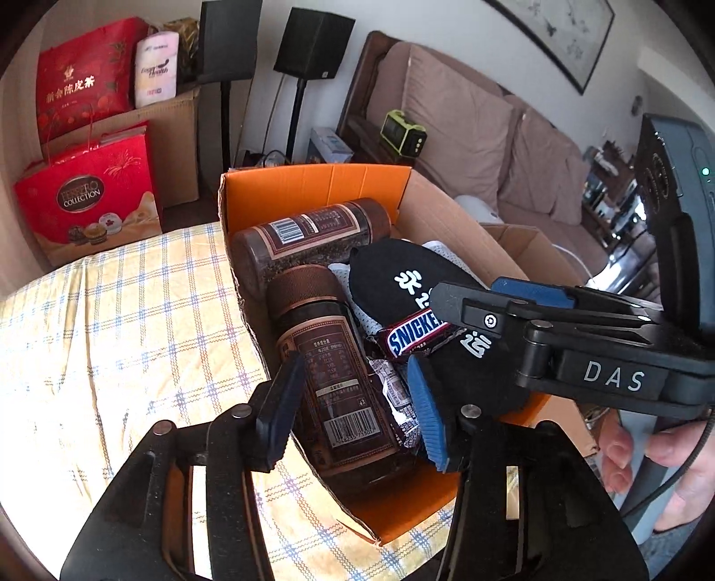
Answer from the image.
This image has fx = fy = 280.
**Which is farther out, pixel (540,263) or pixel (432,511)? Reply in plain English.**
My answer is pixel (540,263).

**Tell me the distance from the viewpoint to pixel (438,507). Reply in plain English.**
Somewhere near 9.7 centimetres.

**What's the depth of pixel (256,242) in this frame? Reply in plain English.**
21.0 centimetres.

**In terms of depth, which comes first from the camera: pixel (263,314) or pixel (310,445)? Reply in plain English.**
Pixel (310,445) is closest.

